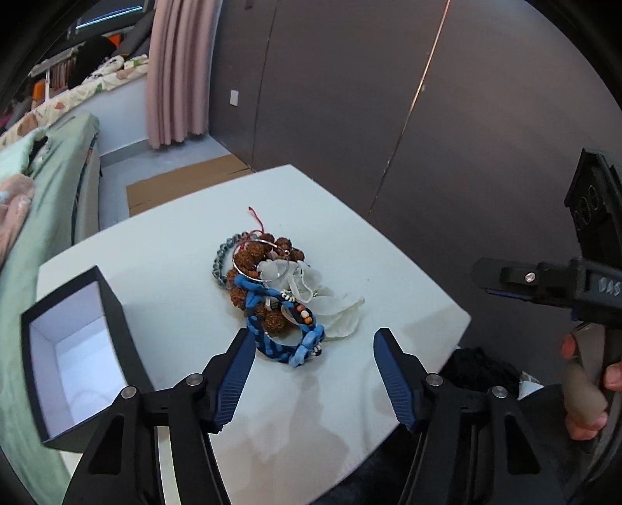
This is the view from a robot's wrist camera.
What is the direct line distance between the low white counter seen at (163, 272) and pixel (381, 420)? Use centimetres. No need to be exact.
25
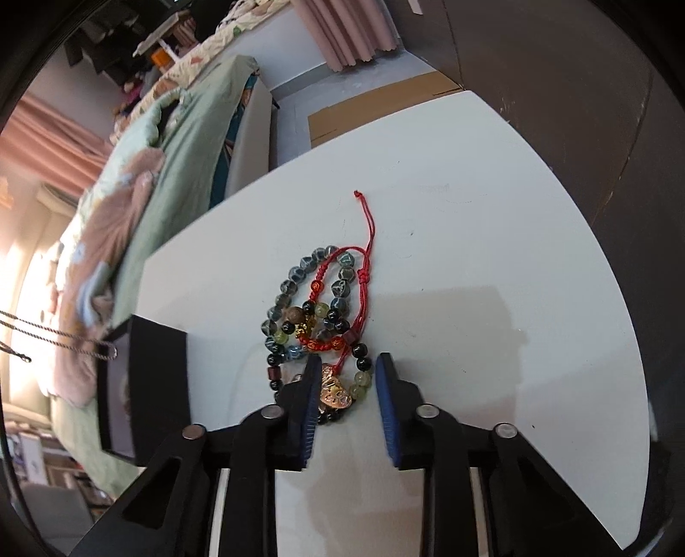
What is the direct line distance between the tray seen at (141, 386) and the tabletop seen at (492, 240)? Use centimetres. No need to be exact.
25
